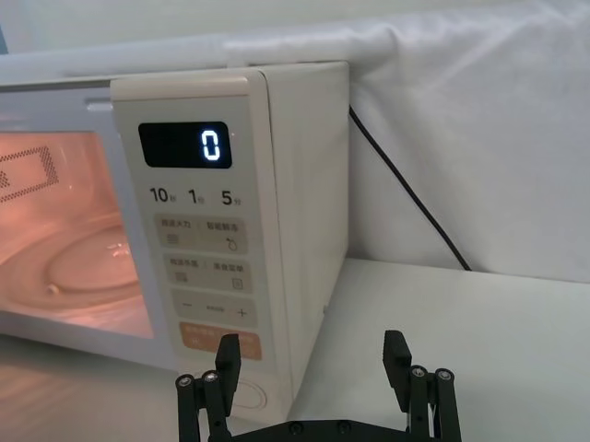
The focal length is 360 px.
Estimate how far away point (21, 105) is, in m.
0.21
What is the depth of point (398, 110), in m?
0.42
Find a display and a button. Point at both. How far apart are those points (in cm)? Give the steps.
Display: at (171, 145), depth ≈ 19.1 cm
Button: at (209, 308), depth ≈ 23.2 cm
Difference in the image plane ≈ 9.6 cm
Depth difference = 23.2 - 19.1 = 4.1 cm
Total distance = sqrt(difference in the image plane^2 + depth difference^2) = sqrt(9.6^2 + 4.1^2) = 10.4 cm
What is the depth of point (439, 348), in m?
0.35
